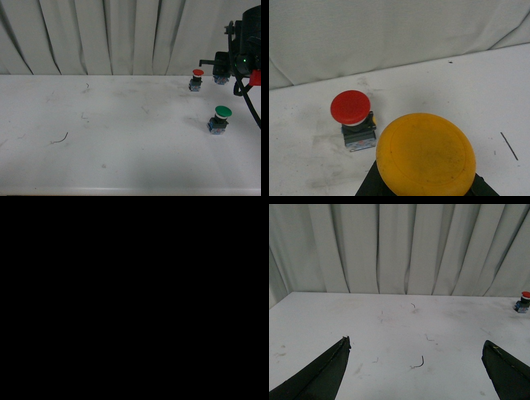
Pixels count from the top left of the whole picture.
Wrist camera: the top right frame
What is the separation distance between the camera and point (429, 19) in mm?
247

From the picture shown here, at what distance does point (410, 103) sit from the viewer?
28.2cm

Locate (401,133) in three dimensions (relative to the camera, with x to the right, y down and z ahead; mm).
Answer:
(1, 13, 74)

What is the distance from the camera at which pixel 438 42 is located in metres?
0.29

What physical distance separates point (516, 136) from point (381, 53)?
20.6 centimetres

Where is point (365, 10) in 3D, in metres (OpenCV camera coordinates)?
(-0.036, -0.090, 0.212)

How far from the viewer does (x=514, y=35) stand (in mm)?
324

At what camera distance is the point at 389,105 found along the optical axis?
0.28 meters

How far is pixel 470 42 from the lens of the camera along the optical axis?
1.019ft

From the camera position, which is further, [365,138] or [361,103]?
[365,138]

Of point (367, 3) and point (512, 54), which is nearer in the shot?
point (367, 3)

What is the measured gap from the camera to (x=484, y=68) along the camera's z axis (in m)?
0.33

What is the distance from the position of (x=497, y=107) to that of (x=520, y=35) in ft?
0.44

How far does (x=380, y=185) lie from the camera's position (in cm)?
7.2

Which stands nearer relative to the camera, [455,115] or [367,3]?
[367,3]

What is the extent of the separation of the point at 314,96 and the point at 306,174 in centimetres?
11.2

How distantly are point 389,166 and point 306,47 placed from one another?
8.33 inches
